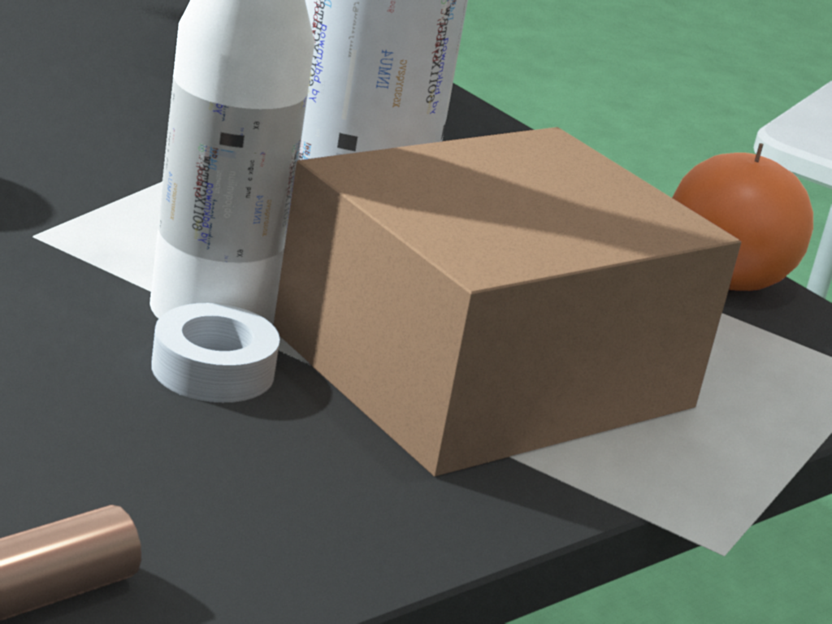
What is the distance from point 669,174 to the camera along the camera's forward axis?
299.6 cm

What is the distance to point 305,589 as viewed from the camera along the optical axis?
65.4 cm

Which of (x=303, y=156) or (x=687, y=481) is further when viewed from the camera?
(x=303, y=156)

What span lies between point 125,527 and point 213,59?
221 mm

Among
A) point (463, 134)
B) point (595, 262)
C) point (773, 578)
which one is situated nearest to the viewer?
point (595, 262)

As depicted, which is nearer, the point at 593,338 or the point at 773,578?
the point at 593,338

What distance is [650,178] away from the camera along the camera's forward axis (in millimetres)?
2965

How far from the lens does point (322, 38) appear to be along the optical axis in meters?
0.871

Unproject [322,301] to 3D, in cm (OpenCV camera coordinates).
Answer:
(-4.2, -0.5, 78.3)

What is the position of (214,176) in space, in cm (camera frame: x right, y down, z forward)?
(-8.8, -6.0, 77.1)

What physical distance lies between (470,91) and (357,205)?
247.4cm

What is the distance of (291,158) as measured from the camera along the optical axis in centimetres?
78.4

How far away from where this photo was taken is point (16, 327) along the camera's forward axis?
0.789 m

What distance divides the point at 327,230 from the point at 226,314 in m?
0.063

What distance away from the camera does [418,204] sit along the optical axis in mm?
761

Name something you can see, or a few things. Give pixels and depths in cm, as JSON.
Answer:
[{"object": "box", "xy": [499, 292], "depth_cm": 70.4}]

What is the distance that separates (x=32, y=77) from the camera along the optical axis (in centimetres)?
105.1

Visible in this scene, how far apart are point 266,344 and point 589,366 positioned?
5.61 inches
